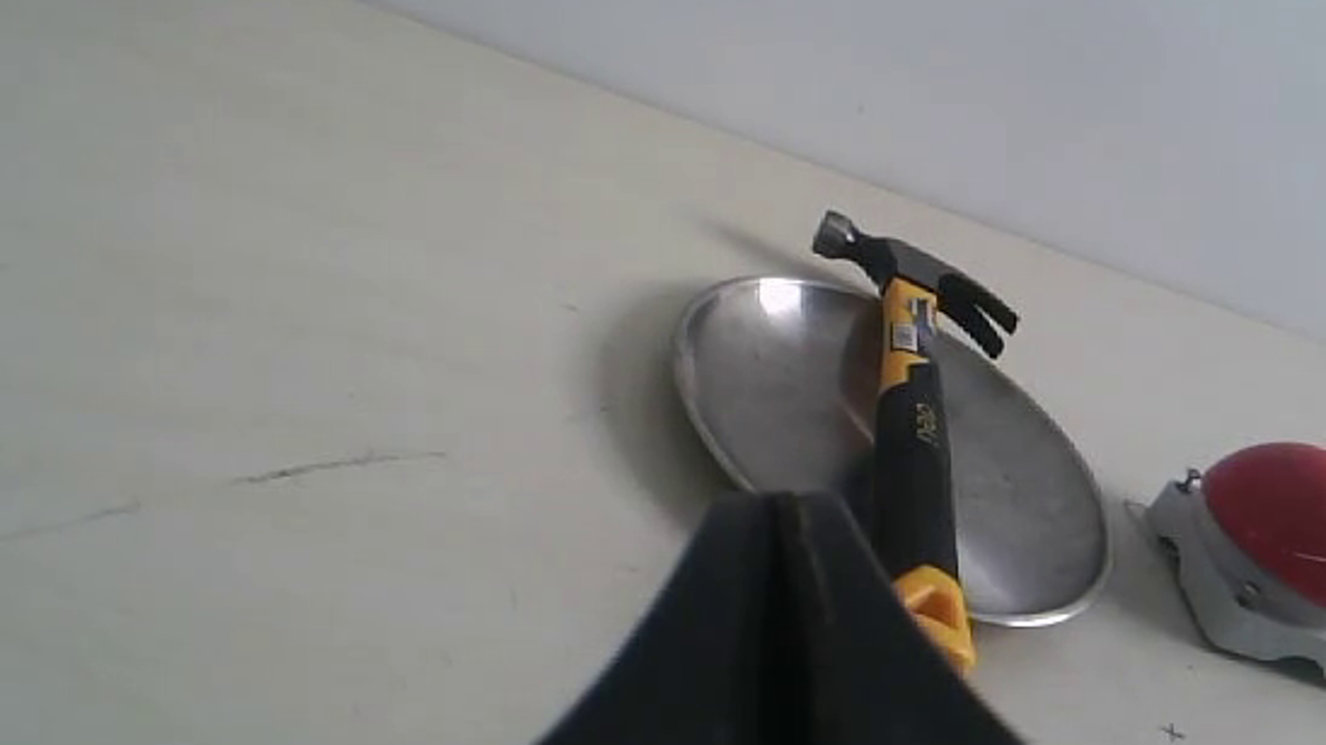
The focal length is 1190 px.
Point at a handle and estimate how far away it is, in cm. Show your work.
Pixel: (911, 521)
Endpoints: (875, 480), (949, 472)
Size in pixels = √((949 − 875)² + (480 − 472)²) = 74 px
True size ≈ 2.6 cm
Depth = focal length × true size ÷ size in pixels = 1190 × 2.6 ÷ 74 = 41.8 cm
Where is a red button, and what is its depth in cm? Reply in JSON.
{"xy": [1303, 511], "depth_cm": 48.4}
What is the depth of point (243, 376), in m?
0.381
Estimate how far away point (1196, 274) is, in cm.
81.0
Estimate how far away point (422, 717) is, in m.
0.309
